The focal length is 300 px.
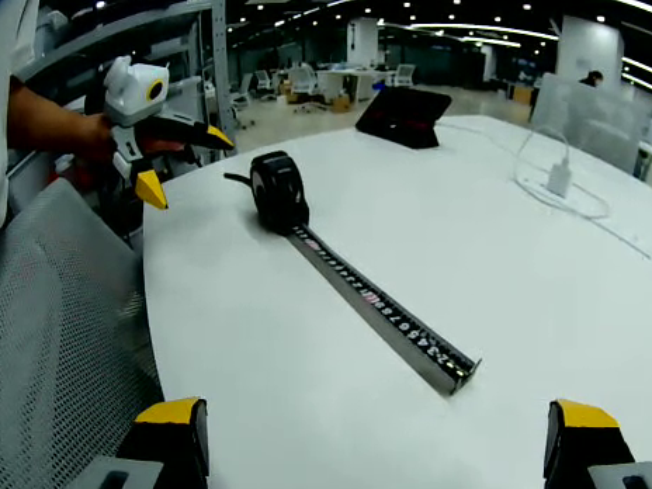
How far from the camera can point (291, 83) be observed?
445.7 cm

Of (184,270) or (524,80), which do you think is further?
(524,80)

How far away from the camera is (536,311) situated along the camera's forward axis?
0.213m

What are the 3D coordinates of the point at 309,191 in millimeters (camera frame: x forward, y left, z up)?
(426, 24, 76)

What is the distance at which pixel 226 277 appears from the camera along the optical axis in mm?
289

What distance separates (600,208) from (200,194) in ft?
2.316

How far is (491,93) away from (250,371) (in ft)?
20.201

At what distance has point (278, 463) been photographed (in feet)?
0.471

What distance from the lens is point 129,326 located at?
10.32 inches

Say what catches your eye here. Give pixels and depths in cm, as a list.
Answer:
- blade (382, 307): 22.7 cm
- tape measure (277, 190): 32.0 cm

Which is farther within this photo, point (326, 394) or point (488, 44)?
point (488, 44)

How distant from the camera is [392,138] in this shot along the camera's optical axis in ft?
2.038

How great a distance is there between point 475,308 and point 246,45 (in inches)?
242.76

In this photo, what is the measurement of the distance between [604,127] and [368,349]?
1233 mm

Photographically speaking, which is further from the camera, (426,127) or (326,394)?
(426,127)

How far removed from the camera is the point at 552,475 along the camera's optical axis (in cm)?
4.9

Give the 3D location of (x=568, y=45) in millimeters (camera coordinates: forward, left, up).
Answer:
(3045, -4042, 3718)

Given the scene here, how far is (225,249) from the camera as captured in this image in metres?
0.331
